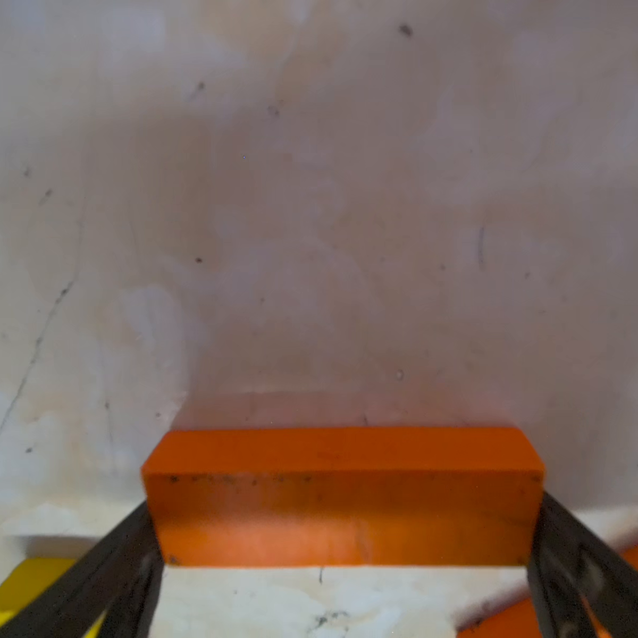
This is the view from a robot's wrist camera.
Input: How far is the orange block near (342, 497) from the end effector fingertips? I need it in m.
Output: 0.022 m.
